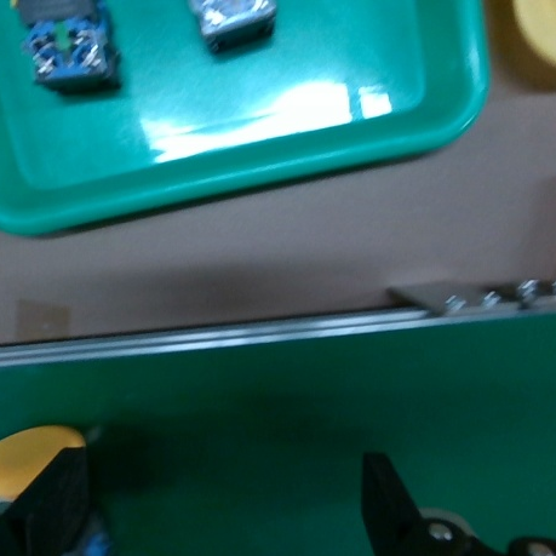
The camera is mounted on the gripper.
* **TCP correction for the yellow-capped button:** 7.7 centimeters to the left, 0.3 centimeters down
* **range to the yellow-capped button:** 16.8 centimeters
